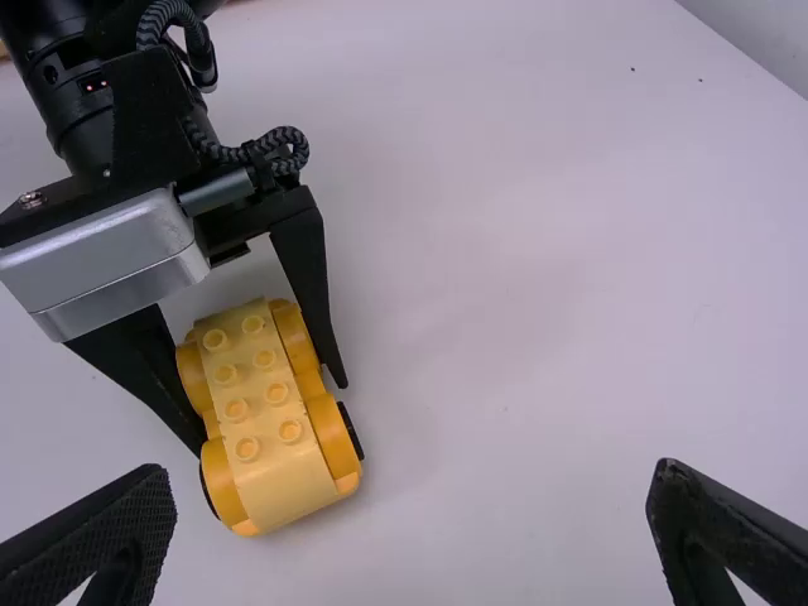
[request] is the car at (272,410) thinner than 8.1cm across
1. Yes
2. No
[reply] 1. Yes
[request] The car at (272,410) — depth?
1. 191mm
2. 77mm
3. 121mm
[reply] 1. 191mm
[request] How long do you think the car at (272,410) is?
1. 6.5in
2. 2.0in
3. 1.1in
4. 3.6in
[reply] 4. 3.6in
